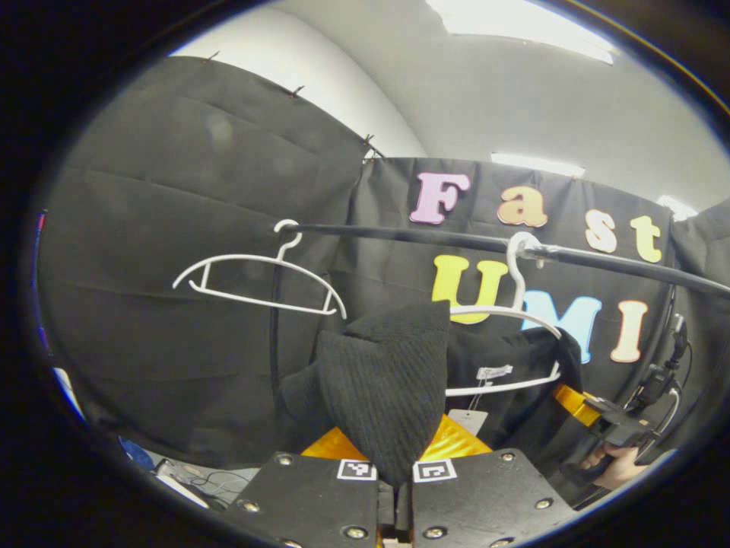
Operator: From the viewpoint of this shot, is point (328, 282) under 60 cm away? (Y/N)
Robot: N
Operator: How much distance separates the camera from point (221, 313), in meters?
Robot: Around 0.878 m.
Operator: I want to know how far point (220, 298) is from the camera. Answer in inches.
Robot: 34.5 in, roughly.
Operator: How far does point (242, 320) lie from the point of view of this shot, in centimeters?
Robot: Point (242, 320) sits about 96.0 cm away.
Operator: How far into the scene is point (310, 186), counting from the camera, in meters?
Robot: Roughly 1.148 m.
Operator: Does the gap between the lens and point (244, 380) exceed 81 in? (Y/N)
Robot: N
